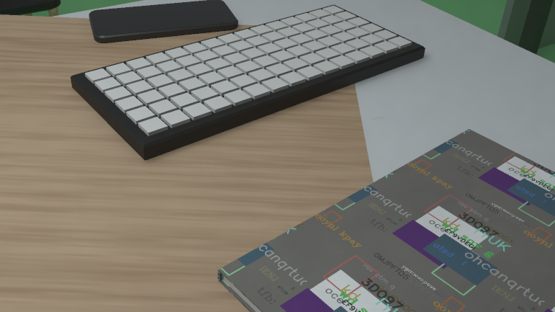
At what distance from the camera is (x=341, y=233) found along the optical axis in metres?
0.37

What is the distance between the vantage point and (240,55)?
21.54 inches

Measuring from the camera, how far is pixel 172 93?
487 millimetres

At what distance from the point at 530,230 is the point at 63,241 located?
0.938 ft

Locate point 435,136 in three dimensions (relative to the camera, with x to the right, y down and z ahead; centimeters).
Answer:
(12.5, -1.5, 48.3)

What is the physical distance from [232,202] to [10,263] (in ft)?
0.46

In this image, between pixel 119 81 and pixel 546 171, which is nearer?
pixel 546 171

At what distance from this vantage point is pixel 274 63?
53.9 cm

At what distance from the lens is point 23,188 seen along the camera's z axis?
1.338ft

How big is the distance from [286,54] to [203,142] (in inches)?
5.44

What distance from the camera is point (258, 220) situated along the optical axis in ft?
1.28

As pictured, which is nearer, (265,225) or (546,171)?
(265,225)

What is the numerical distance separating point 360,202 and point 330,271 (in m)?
0.07

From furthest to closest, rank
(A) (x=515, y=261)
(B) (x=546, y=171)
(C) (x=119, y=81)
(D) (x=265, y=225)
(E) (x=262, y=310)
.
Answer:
(C) (x=119, y=81), (B) (x=546, y=171), (D) (x=265, y=225), (A) (x=515, y=261), (E) (x=262, y=310)

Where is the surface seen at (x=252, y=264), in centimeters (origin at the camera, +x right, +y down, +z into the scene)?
(-1.4, 6.1, 34.6)

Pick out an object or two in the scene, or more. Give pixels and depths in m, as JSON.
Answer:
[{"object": "keyboard", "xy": [239, 77], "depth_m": 0.514}, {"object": "phone", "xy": [161, 21], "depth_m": 0.625}]

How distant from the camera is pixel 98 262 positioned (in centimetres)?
35.5

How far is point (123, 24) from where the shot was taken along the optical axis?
0.61 m
